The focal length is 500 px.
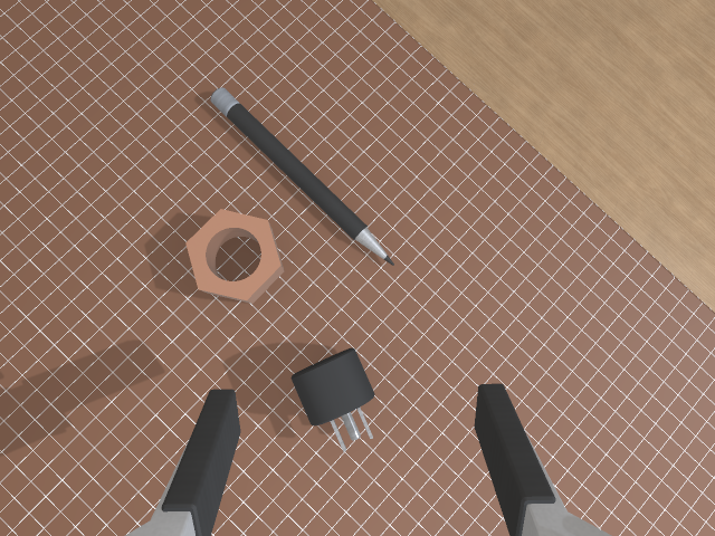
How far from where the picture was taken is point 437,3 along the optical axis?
3.608 ft

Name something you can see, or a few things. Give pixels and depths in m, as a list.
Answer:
- pen (296, 171): 0.245 m
- plug (335, 392): 0.207 m
- nut (216, 238): 0.232 m

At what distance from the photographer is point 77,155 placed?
0.814ft

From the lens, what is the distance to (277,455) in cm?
23.5

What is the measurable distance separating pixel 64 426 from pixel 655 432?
0.287 meters

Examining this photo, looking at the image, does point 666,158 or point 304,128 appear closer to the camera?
point 304,128

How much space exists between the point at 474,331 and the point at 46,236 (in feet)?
0.709

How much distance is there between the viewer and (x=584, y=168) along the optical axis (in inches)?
42.09

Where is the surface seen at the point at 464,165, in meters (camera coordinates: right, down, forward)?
(0.056, -0.054, 0.262)

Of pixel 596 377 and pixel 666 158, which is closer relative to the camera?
pixel 596 377

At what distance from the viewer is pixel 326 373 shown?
208 millimetres

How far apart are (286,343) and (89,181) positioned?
127 mm

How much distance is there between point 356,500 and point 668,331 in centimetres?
18.1

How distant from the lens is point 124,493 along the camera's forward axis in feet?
0.747

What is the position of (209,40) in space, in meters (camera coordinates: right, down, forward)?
(-0.078, -0.120, 0.262)

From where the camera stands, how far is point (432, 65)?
0.268m

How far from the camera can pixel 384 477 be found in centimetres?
23.7
